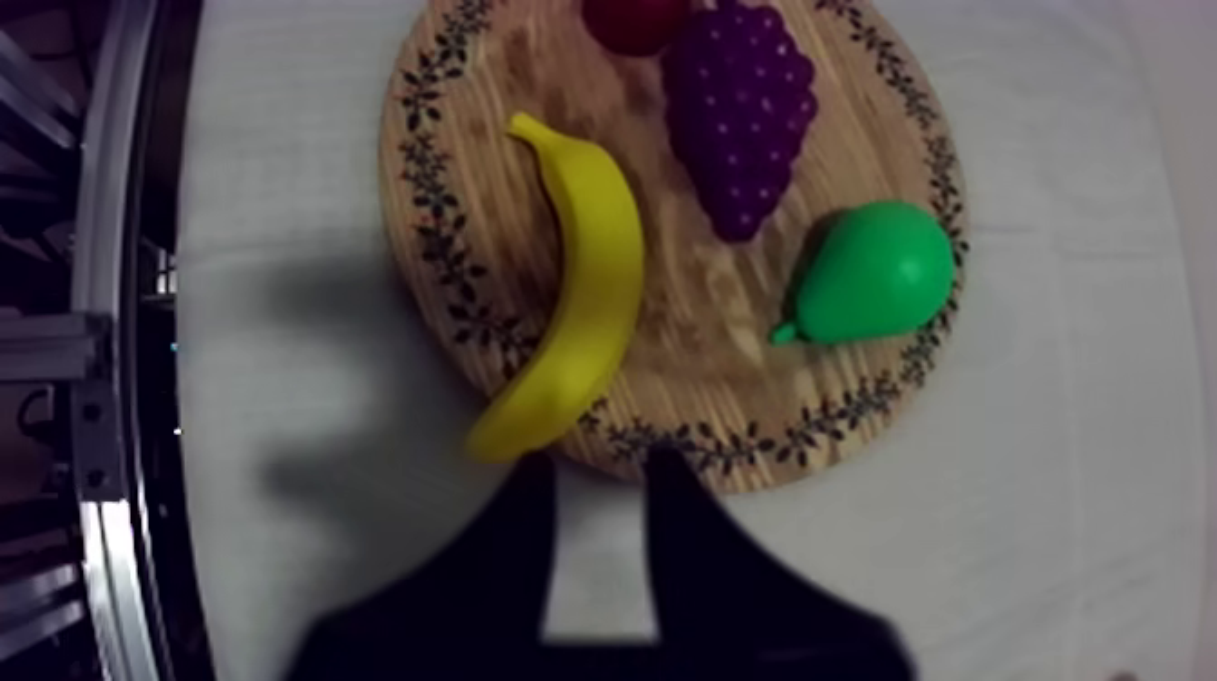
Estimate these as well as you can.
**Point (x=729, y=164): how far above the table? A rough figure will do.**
around 3 centimetres

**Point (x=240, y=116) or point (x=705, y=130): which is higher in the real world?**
point (x=705, y=130)

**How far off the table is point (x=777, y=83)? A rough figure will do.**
around 4 centimetres

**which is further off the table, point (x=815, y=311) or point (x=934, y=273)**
point (x=934, y=273)

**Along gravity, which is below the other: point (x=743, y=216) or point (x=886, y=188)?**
point (x=886, y=188)

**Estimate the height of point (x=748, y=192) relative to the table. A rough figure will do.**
around 3 centimetres

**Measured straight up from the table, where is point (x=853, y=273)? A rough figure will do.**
around 4 centimetres

